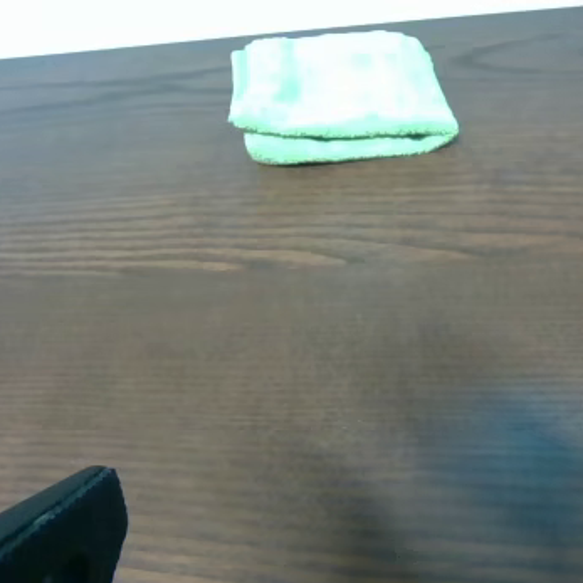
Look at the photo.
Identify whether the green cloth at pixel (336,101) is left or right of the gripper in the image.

Left

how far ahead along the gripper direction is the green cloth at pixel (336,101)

0.327 meters

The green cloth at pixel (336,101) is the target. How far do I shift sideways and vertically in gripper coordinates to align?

Left 0.022 meters, then up 0.032 meters

